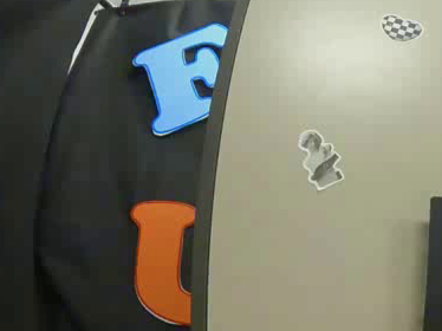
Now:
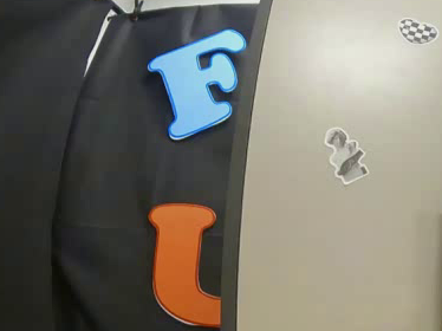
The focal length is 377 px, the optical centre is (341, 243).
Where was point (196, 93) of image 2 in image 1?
[181, 89]
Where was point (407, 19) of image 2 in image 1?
[390, 15]
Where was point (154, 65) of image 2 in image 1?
[139, 60]
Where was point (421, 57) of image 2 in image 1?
[403, 55]
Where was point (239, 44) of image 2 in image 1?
[223, 39]
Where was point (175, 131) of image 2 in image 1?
[158, 127]
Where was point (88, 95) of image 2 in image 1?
[71, 91]
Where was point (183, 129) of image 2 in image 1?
[166, 125]
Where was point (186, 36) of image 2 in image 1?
[172, 30]
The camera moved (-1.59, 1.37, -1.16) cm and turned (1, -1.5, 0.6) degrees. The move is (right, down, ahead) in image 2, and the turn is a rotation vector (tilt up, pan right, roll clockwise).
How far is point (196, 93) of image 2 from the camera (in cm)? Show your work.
Match in image 1: (181, 89)
Lens distortion: too large to triangulate
Estimated depth ≈ 81.6 cm
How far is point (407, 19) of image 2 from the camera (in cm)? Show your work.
Match in image 1: (390, 15)
Lens distortion: too large to triangulate
Estimated depth ≈ 37.4 cm
